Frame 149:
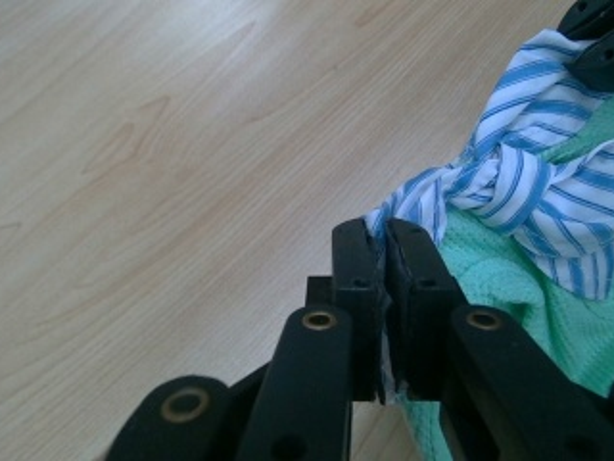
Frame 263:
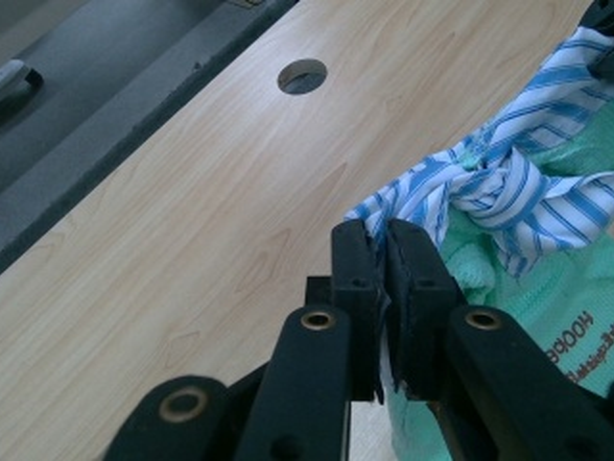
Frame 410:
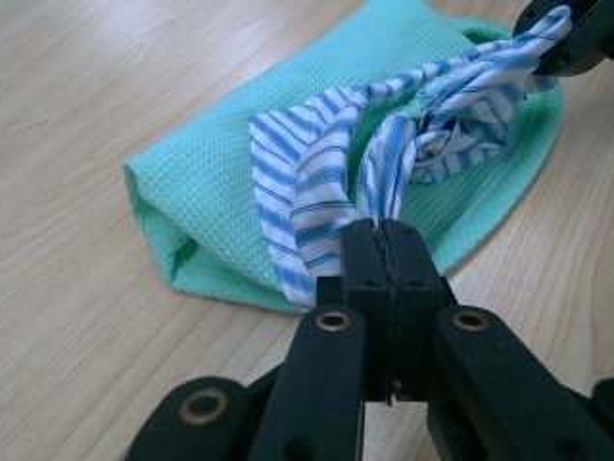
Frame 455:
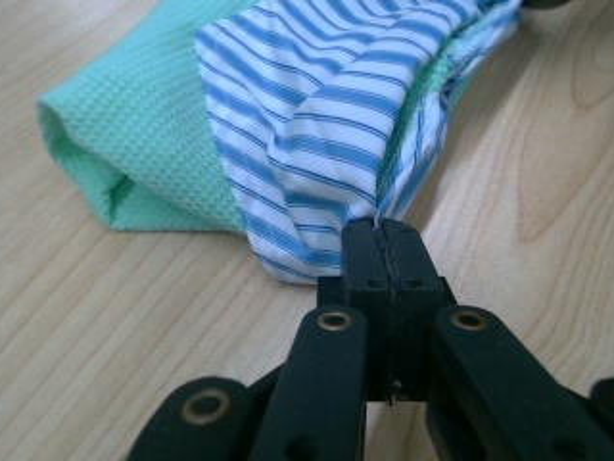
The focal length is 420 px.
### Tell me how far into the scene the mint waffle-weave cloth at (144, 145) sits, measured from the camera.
It's roughly 0.128 metres from the lens.

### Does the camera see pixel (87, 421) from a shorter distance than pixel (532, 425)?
no

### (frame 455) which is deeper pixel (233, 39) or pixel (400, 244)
I think pixel (233, 39).

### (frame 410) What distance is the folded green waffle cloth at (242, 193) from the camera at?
The depth is 0.154 metres.

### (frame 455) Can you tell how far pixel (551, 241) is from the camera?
The depth is 0.118 metres.

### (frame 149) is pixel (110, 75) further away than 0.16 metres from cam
yes

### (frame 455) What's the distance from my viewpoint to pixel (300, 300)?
Approximately 0.125 metres.

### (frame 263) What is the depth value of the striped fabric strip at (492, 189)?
The striped fabric strip at (492, 189) sits about 0.099 metres away.

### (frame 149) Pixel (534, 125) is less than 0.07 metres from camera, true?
no

